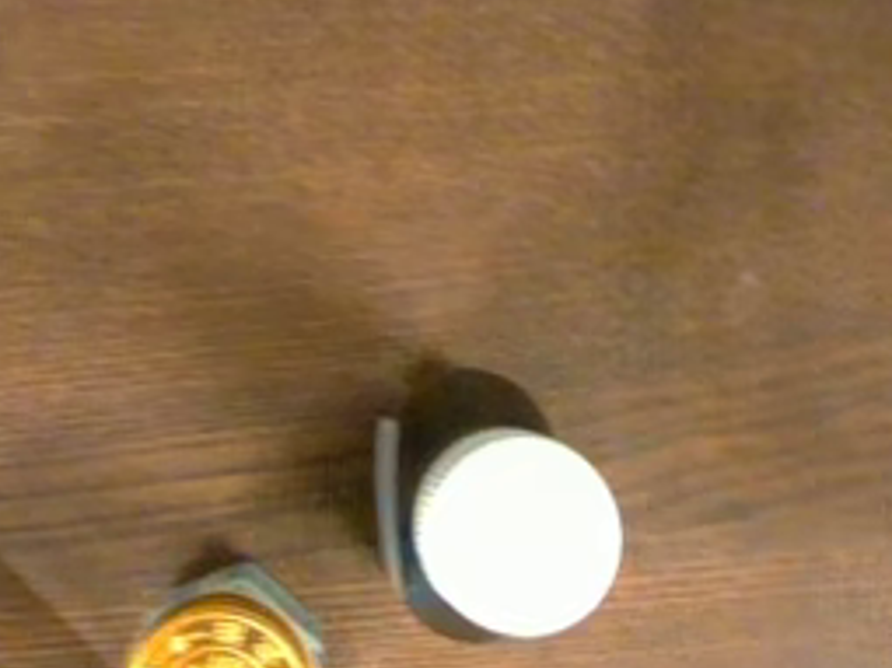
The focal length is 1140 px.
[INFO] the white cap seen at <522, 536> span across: 0.033 meters
